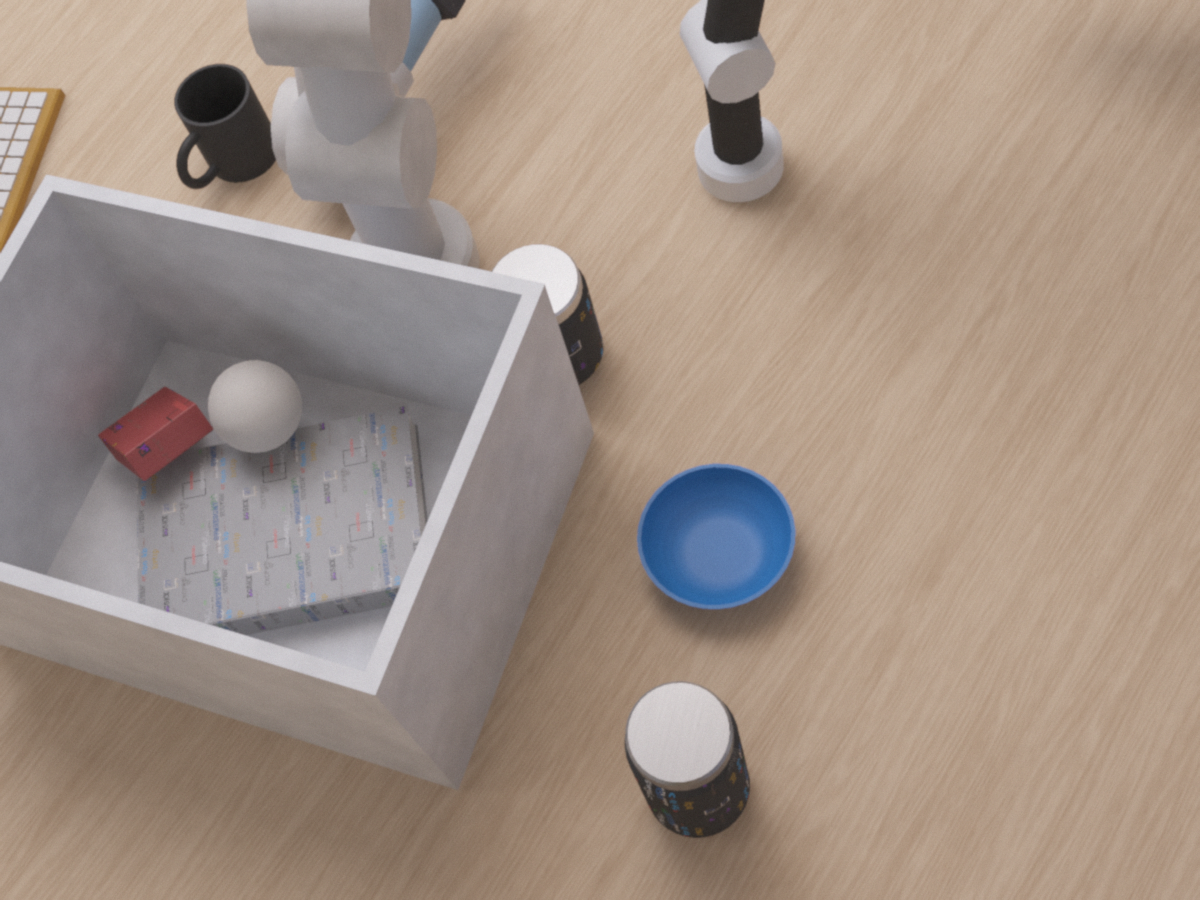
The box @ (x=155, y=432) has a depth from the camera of 4.0 feet.
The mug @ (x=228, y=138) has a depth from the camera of 4.5 feet.
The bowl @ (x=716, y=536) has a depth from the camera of 3.9 feet.
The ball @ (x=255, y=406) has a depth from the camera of 3.9 feet.
